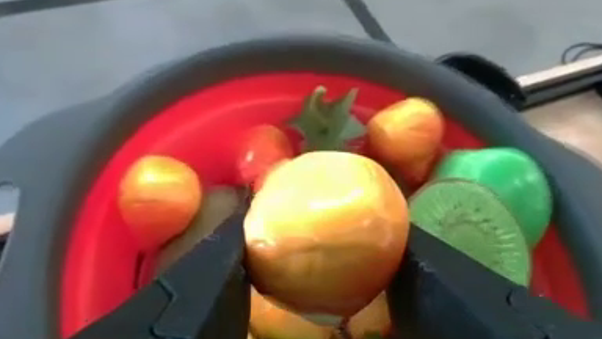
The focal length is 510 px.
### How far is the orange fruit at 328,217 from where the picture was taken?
0.084 m

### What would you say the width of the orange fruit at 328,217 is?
0.028 m

